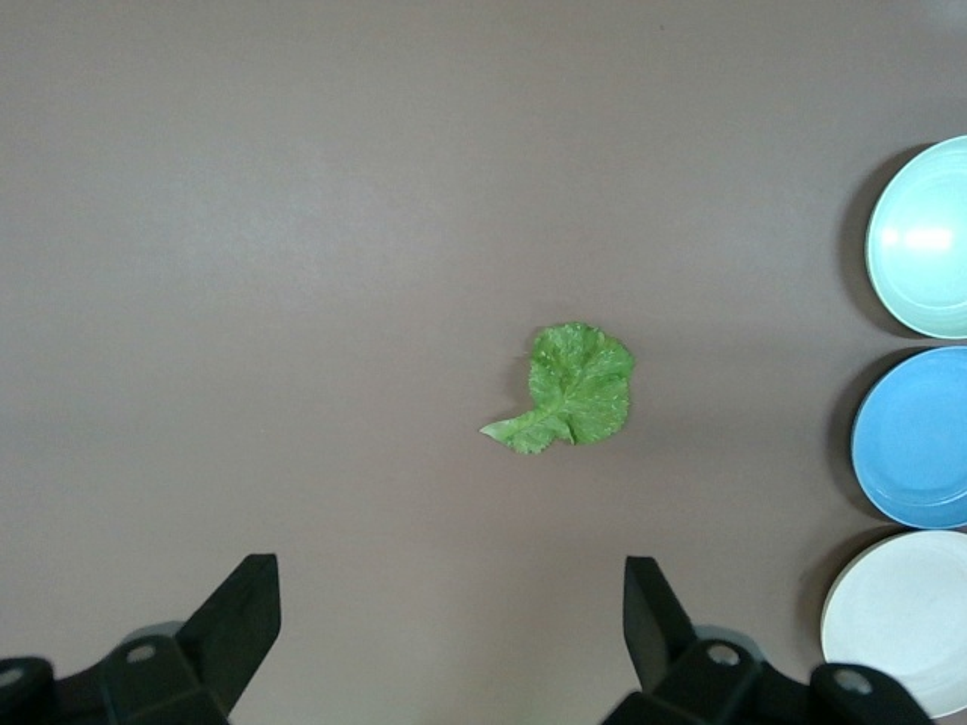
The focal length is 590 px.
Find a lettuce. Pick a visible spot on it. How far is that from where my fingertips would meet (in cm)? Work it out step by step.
Where the fingertips would meet: pixel (451, 590), depth ≈ 16.4 cm
Lettuce: pixel (571, 388), depth ≈ 61.0 cm
Ahead = object depth − fingertip depth = 61.0 − 16.4 = 44.6 cm
Right of the fingertips ≈ 9.7 cm
Down from the fingertips ≈ -4.2 cm
Distance = √(ahead² + right² + down²) = √(44.6² + 9.7² + (-4.2)²) = 45.8 cm
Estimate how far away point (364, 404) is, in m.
0.620
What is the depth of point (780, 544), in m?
0.651
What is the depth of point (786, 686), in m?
0.104
